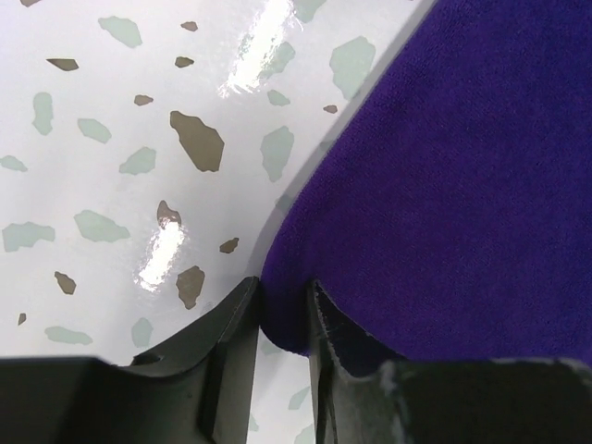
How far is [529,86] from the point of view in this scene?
0.14 m

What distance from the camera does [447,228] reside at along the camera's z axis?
151 millimetres

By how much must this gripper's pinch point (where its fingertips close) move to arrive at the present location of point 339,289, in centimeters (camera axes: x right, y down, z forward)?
(2.4, 0.2, 0.3)

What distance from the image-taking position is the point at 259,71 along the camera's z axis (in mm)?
129

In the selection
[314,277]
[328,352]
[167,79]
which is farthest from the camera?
[314,277]

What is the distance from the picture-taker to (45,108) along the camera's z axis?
0.12 metres

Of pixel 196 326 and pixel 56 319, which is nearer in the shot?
pixel 196 326

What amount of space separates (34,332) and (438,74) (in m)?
0.19

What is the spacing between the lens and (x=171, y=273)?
14.5 cm

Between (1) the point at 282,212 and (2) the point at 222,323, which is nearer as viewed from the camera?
(2) the point at 222,323

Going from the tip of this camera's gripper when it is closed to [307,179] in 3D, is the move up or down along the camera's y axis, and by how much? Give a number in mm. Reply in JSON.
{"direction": "up", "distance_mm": 42}

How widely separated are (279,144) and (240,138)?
15 millimetres

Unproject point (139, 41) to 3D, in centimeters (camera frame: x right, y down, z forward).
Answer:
(-5.5, -6.2, 12.1)

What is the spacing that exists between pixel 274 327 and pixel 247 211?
0.164 feet

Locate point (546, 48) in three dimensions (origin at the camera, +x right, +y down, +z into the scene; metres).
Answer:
(0.094, -0.068, 0.137)

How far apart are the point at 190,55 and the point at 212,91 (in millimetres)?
14

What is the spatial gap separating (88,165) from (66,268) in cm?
4.2

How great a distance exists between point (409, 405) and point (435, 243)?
0.13 m

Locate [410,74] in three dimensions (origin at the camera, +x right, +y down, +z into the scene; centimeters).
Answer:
(4.0, -5.6, 13.3)

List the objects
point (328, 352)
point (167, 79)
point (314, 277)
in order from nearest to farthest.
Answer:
point (328, 352) → point (167, 79) → point (314, 277)

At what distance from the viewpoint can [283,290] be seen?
14.6 cm

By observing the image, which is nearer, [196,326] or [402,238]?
[196,326]

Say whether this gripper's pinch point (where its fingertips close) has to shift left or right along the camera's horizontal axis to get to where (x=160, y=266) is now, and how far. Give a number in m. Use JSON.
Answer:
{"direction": "left", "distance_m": 0.048}

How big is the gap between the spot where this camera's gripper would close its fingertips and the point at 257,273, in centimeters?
1.2

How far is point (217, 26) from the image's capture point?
12.3cm

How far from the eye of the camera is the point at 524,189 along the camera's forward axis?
152mm

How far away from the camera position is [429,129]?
0.14 metres
